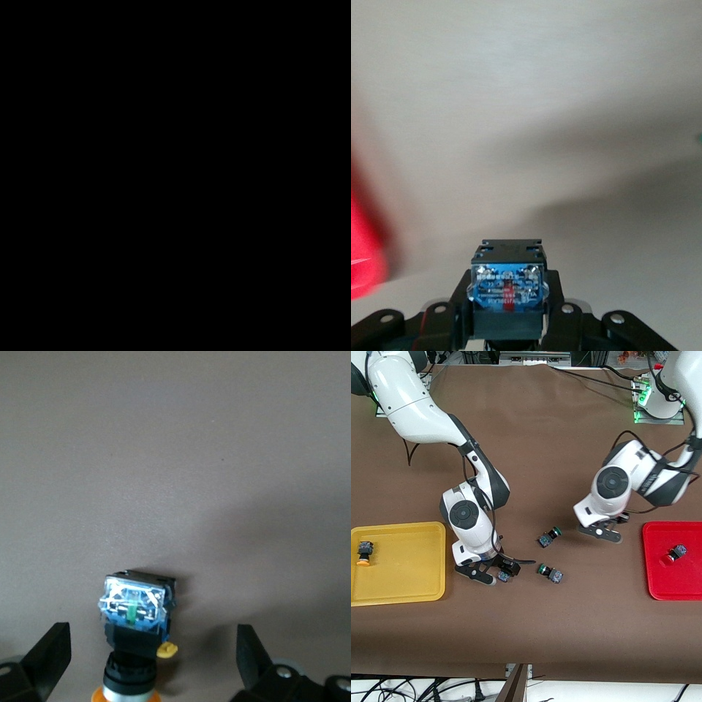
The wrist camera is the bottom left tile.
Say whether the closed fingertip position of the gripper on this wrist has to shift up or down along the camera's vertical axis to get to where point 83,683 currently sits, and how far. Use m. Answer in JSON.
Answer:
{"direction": "down", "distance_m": 0.046}

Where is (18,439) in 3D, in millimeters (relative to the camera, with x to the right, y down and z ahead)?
(-109, -61, 196)

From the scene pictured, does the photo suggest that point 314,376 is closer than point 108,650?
Yes

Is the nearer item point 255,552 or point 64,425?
point 255,552

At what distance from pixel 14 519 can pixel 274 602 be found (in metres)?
0.18

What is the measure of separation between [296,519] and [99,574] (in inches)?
4.92

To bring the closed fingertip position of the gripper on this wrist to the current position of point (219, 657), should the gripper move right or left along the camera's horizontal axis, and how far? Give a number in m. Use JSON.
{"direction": "right", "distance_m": 0.037}

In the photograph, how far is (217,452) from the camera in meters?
0.17

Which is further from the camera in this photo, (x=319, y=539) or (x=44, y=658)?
(x=319, y=539)

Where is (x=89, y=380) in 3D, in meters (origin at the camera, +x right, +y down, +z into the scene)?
(-0.056, -0.095, 0.184)

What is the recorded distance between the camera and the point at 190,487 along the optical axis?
0.17 m

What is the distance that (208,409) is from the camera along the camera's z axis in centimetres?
16.7

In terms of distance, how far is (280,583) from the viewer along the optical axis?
159mm

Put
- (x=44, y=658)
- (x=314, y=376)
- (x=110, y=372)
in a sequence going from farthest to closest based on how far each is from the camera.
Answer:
(x=110, y=372) > (x=314, y=376) > (x=44, y=658)

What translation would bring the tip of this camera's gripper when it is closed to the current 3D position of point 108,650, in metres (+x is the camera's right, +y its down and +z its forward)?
(-0.033, 0.020, 0.020)

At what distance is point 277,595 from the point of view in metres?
0.16

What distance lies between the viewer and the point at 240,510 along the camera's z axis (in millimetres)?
164

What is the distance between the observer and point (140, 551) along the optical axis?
17.7 cm

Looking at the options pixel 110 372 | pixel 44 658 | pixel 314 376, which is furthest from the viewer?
pixel 110 372

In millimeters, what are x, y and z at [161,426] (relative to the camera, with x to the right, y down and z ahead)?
(-9, -61, 174)

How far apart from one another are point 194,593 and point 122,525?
61mm

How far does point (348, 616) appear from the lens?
0.496 feet

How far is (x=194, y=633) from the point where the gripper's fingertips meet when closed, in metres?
0.02

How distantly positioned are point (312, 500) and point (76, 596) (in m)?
0.16

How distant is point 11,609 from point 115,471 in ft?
0.41

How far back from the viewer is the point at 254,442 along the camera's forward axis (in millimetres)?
162

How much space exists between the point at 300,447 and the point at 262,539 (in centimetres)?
5.5
